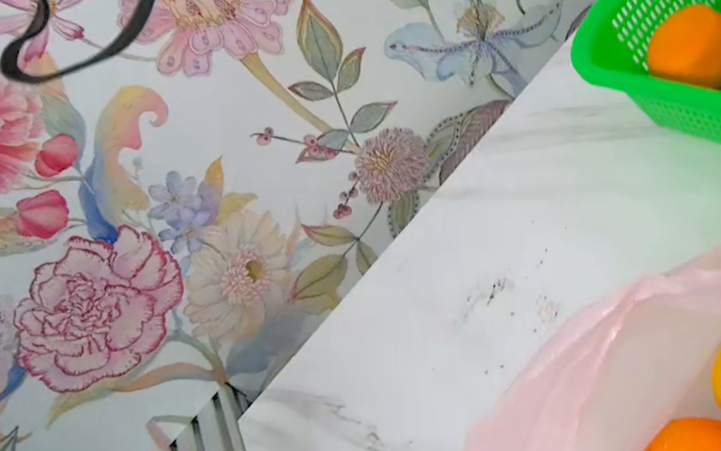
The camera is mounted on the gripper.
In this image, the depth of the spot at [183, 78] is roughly 649 mm.
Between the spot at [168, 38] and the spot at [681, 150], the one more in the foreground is the spot at [681, 150].
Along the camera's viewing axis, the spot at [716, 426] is 305 mm out.
